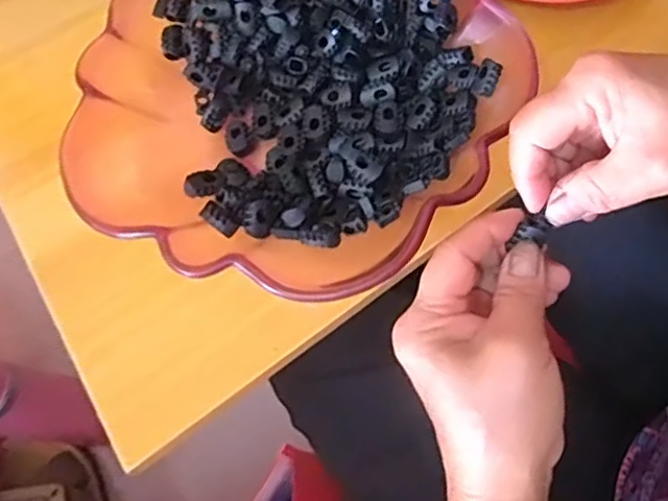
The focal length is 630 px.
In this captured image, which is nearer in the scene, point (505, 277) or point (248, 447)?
point (505, 277)

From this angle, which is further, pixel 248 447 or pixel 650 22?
pixel 248 447

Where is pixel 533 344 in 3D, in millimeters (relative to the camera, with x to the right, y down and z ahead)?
(81, 38, 252)

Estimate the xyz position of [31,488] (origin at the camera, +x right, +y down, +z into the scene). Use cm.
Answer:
(-31.7, 25.2, 83.2)

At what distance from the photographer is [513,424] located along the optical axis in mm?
247

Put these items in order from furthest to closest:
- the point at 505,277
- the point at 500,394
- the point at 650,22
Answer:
1. the point at 650,22
2. the point at 505,277
3. the point at 500,394

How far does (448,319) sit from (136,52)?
0.842ft

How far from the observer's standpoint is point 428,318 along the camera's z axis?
266 millimetres

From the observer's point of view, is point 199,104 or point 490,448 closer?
point 490,448

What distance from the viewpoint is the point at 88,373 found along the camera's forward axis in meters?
0.382

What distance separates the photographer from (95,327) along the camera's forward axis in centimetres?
39.1

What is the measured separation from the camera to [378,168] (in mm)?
360

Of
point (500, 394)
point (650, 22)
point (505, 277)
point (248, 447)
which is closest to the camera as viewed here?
point (500, 394)

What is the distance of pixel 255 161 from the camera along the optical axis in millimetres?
400

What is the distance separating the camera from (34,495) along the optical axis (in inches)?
32.60

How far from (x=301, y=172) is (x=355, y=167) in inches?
1.31

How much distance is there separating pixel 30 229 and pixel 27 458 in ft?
1.718

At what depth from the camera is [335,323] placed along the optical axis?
0.373 metres

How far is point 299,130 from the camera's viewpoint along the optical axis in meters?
0.382

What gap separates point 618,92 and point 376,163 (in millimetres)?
158

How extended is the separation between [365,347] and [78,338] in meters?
0.161

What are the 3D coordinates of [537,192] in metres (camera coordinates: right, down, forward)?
(0.091, -0.025, 0.269)

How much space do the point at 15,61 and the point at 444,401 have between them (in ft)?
1.270
